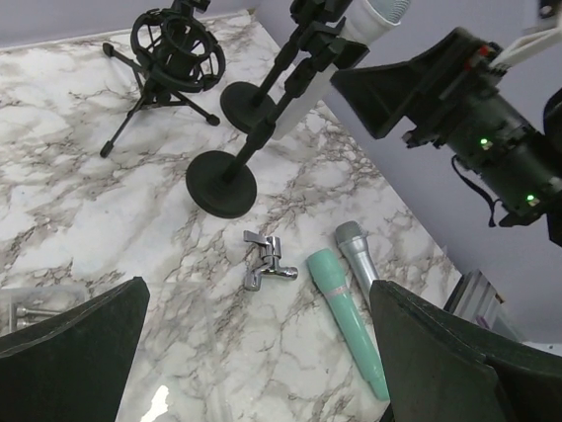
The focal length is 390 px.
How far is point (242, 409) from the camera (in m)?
0.46
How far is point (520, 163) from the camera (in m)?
0.30
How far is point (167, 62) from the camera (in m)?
0.38
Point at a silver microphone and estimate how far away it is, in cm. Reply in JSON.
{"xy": [350, 236], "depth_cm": 62.5}
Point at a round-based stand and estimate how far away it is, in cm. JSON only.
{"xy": [225, 200], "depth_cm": 56.0}
